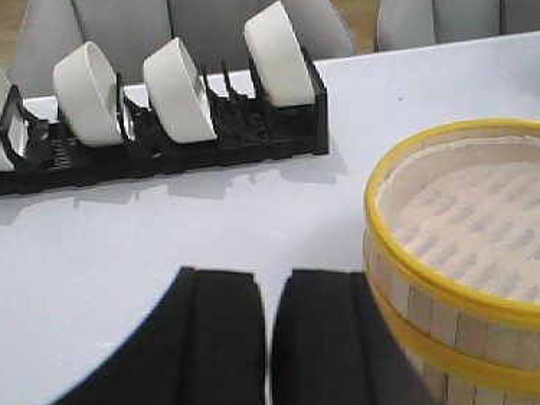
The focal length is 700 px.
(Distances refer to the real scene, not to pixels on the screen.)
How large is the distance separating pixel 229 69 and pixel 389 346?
3.341ft

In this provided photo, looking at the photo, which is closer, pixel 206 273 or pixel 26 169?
pixel 206 273

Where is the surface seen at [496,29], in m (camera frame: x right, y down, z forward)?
(0.375, -0.286, 1.160)

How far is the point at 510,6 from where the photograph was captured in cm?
114.6

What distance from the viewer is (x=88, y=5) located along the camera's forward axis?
1.008m

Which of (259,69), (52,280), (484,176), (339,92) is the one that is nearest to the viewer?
(484,176)

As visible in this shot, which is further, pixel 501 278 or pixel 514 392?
pixel 501 278

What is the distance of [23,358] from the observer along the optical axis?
0.574 metres

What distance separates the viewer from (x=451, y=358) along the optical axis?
1.511 feet

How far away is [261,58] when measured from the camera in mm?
727

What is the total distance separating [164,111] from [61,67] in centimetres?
12.2

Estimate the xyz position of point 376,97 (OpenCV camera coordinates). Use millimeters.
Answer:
(134, -132, 881)

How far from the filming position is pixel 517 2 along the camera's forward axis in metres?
1.140

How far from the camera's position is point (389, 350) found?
92 mm

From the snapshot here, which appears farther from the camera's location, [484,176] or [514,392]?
[484,176]

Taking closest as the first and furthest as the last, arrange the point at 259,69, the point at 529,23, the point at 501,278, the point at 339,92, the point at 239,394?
the point at 239,394, the point at 501,278, the point at 259,69, the point at 339,92, the point at 529,23

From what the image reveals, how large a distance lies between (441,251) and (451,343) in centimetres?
7.9

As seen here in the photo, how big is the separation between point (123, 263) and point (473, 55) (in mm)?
570

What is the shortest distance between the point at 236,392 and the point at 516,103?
0.835 m

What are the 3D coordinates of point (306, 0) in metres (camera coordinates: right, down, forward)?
(0.052, -0.290, 1.002)

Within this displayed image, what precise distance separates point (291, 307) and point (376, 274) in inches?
16.07

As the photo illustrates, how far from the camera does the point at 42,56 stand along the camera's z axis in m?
0.956

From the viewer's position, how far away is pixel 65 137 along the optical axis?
799 millimetres
